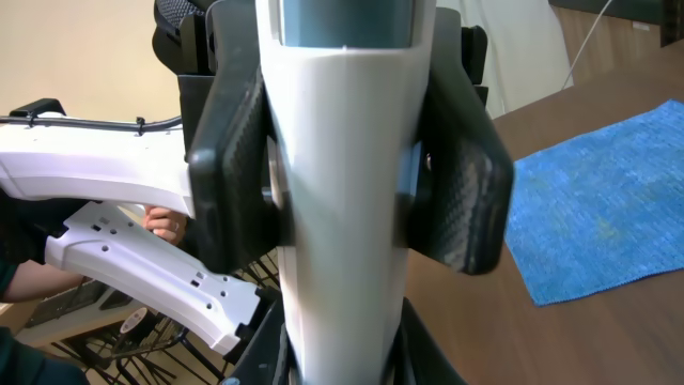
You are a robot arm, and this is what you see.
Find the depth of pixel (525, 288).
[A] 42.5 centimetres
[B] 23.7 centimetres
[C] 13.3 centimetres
A
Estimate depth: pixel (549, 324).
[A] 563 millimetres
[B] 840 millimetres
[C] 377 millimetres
C
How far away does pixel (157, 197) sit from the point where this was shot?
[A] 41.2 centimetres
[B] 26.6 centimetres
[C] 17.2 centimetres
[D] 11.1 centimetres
B
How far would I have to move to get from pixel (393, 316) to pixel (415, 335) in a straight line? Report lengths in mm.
11 millimetres.
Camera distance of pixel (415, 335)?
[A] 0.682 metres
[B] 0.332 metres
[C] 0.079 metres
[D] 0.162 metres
C
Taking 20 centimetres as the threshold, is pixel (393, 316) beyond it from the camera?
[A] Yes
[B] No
B
